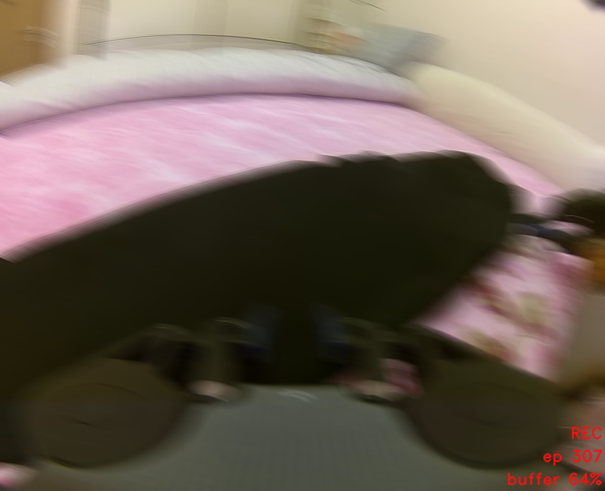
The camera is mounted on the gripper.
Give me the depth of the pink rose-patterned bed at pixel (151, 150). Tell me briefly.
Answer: Its depth is about 377 mm.
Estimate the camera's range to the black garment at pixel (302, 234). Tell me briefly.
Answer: Looks like 219 mm.
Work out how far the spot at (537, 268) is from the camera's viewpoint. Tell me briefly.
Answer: I'd estimate 268 mm.
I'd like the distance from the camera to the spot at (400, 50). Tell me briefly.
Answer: The spot at (400, 50) sits about 1057 mm away.
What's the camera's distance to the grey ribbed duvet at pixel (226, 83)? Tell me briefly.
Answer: 713 mm from the camera.
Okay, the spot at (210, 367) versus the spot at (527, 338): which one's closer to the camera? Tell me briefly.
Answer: The nearer one is the spot at (210, 367).
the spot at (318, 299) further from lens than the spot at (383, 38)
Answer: No.
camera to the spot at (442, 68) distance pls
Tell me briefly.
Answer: Somewhere near 1036 mm.
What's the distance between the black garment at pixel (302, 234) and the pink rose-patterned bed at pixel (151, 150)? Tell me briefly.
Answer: roughly 309 mm
